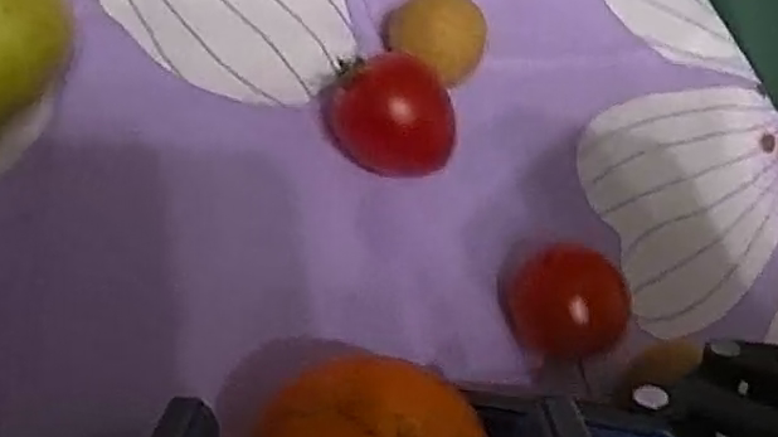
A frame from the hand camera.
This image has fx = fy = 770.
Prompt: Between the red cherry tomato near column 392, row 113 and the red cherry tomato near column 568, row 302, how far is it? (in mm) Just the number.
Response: 58

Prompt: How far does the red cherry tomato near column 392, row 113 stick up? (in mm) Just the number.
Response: 21

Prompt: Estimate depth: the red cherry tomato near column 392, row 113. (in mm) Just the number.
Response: 173

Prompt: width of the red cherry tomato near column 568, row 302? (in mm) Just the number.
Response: 28

